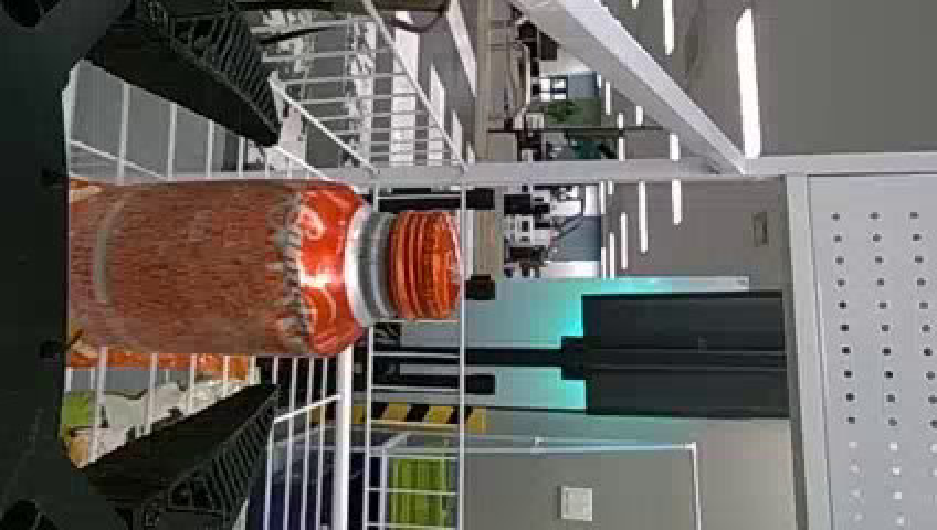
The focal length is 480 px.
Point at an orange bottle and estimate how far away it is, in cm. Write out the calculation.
Location: (211, 272)
Edge pixels: (266, 179), (266, 354)
Apparent size = 354 − 179 = 175 px
True size ≈ 6.0 cm
Depth = focal length × true size ÷ apparent size = 480 × 6.0 ÷ 175 = 16.5 cm
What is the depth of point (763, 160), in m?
0.35
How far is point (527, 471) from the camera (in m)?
1.93
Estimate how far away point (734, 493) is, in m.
1.80
